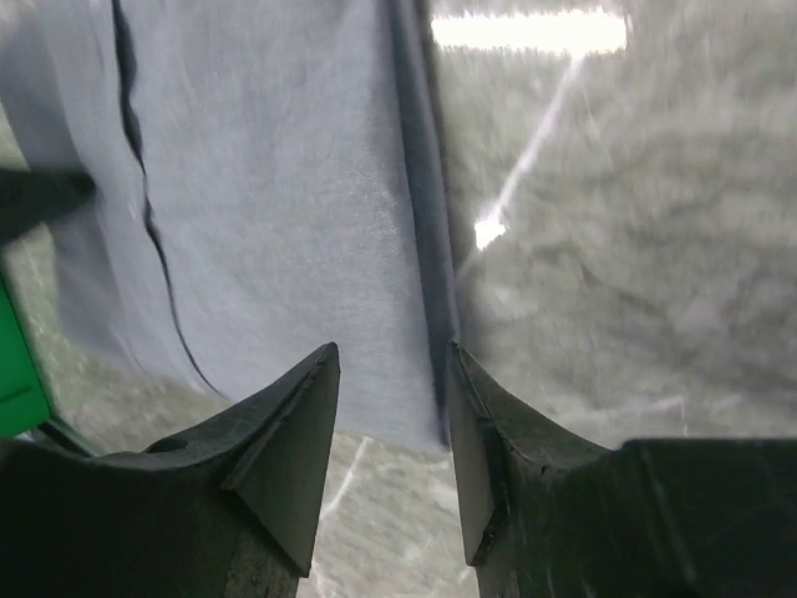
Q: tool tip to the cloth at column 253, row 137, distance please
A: About 11.3 cm straight-line.
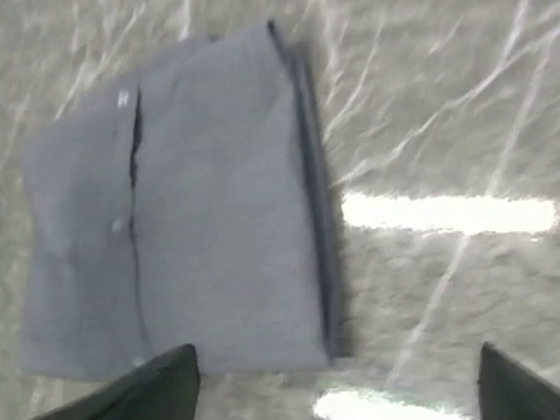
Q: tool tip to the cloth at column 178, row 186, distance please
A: About 26.1 cm straight-line.
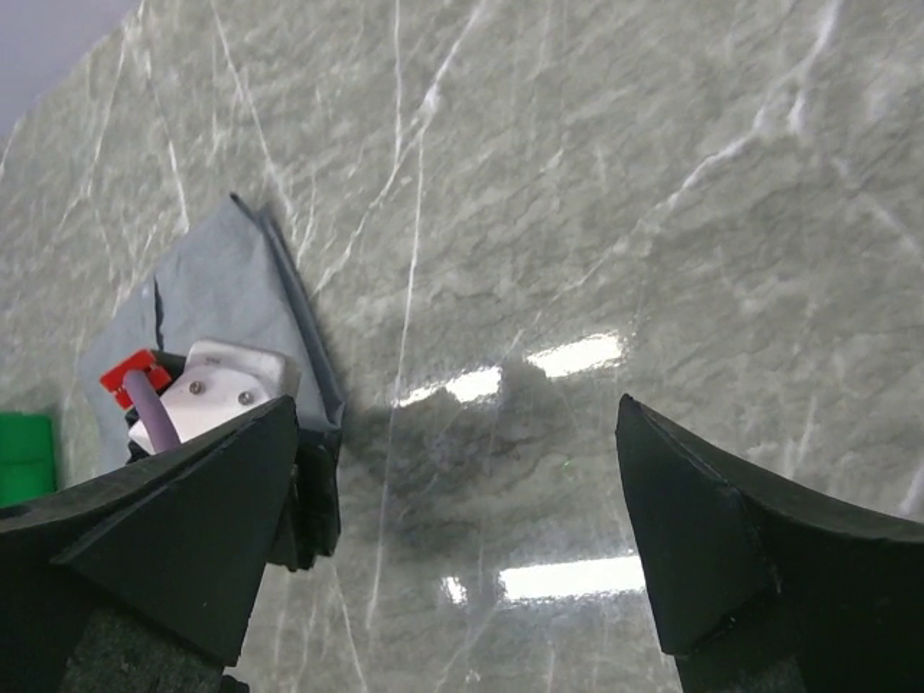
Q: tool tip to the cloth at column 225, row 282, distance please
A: About 33.7 cm straight-line.
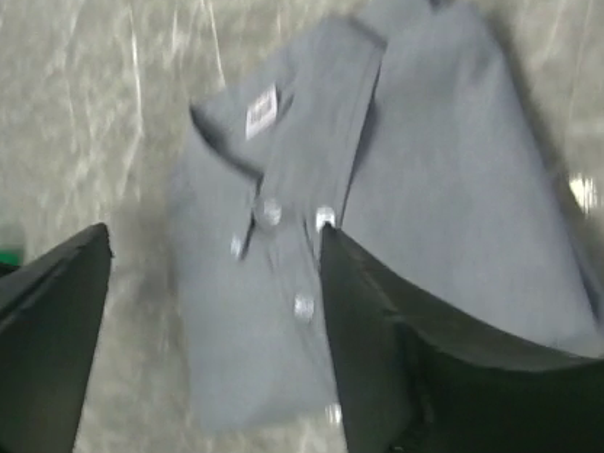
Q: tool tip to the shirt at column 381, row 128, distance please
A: About 20.9 cm straight-line.
